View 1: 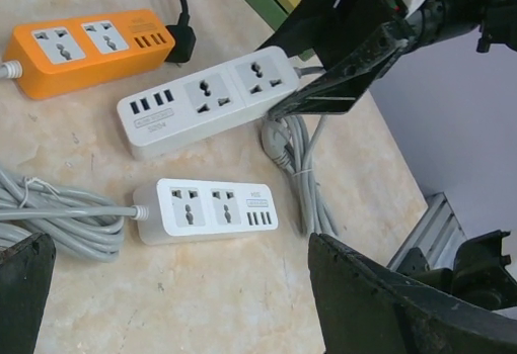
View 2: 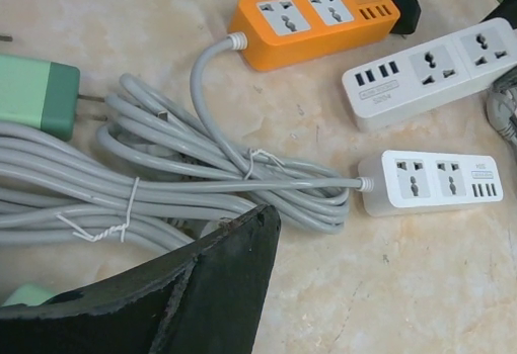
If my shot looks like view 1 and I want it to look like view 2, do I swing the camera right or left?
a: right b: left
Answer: b
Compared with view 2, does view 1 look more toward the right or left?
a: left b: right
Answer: b
